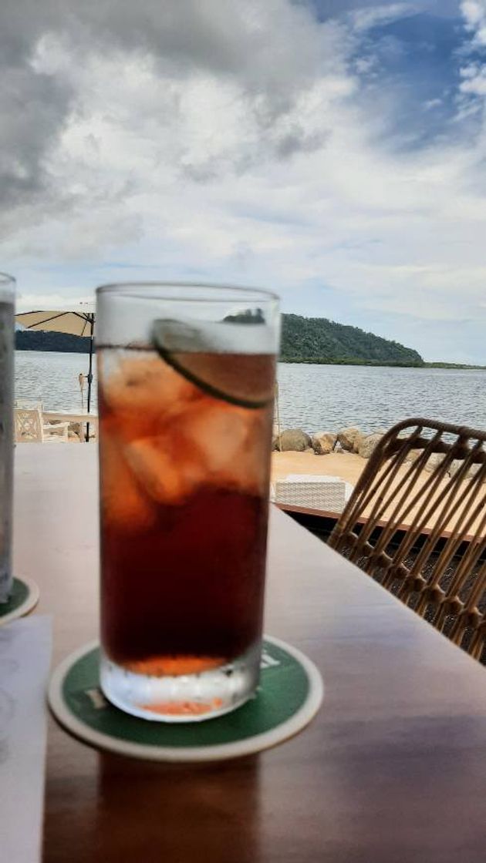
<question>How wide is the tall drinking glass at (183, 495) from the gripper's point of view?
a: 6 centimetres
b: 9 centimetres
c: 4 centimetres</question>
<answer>a</answer>
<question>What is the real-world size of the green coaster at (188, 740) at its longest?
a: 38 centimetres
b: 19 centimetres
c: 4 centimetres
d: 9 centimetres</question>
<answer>d</answer>
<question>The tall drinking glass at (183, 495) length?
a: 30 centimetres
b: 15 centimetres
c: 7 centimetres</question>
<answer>b</answer>
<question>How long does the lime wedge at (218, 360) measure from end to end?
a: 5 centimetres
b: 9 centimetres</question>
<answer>a</answer>
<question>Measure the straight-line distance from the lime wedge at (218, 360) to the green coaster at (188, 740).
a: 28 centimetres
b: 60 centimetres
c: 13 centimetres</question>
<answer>c</answer>
